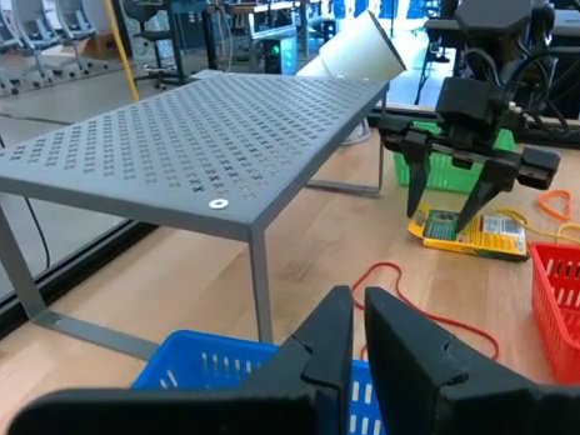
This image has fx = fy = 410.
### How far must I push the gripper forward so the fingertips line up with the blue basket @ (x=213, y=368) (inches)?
~3.8 in

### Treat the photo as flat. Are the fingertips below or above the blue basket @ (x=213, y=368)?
above

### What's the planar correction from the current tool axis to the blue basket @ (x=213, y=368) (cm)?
7.4 cm left; 10.1 cm down

